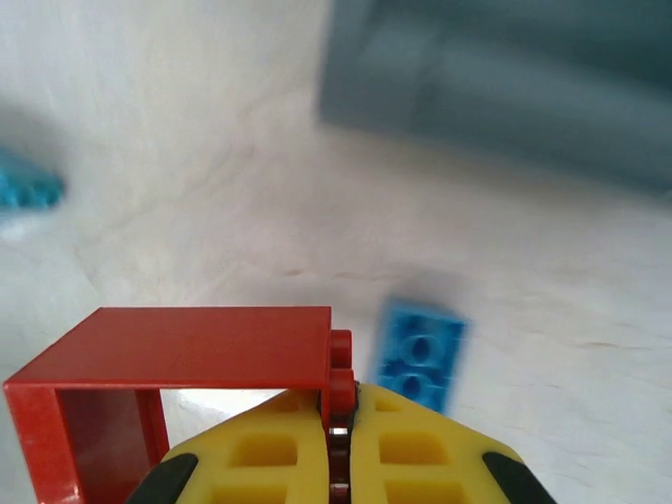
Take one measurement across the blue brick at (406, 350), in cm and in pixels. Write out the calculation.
Actual size ≈ 3.0 cm
Edge pixels: (380, 344), (455, 363)
Size in pixels = √((455 − 380)² + (363 − 344)²) = 77 px
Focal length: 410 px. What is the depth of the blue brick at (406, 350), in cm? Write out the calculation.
Distance = focal length × actual size / size in pixels = 410 × 3.0 / 77 = 16.0 cm
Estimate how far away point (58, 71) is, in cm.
17.0
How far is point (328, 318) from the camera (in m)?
0.09
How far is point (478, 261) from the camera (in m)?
0.18
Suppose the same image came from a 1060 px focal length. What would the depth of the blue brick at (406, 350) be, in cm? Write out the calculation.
Distance = focal length × actual size / size in pixels = 1060 × 3.0 / 77 = 41.3 cm
